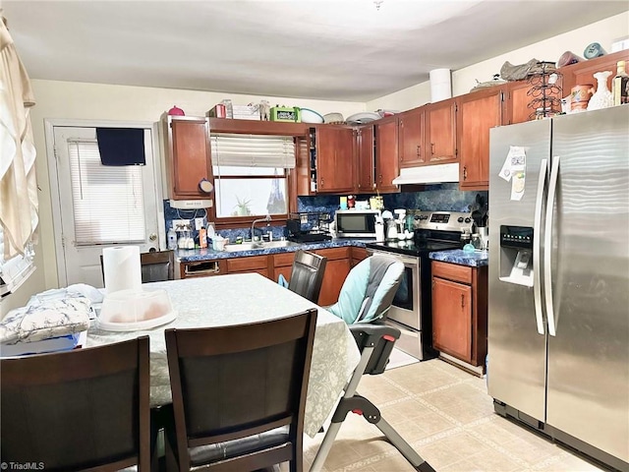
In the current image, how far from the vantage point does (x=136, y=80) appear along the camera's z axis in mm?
3949

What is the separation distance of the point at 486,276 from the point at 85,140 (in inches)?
151

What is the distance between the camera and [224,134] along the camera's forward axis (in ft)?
14.5

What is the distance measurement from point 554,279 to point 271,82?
3.10 meters

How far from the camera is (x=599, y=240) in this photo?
198 centimetres

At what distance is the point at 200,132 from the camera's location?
4086mm

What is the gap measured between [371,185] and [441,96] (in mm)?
1213

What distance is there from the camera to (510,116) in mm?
3049

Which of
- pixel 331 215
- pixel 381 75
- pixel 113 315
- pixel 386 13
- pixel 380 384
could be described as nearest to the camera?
pixel 113 315

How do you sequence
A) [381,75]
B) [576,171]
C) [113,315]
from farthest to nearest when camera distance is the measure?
[381,75] → [576,171] → [113,315]

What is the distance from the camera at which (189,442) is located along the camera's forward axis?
130 cm

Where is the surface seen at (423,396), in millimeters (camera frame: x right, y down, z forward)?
(754, 1116, 2875)

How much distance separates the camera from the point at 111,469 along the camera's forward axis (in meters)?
1.18

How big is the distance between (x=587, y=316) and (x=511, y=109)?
1.66 metres

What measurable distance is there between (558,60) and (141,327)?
3110 millimetres

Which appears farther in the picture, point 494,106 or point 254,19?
point 494,106

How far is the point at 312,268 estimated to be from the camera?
257 cm

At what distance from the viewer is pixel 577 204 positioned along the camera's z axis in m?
2.06

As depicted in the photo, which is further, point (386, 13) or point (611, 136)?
point (386, 13)

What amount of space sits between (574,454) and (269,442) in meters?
1.75

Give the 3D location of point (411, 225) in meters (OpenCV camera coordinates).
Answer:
(1.00, -0.11, 4.28)

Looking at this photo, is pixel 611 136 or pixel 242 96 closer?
pixel 611 136

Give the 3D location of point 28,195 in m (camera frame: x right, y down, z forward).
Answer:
(-1.59, -0.23, 2.31)
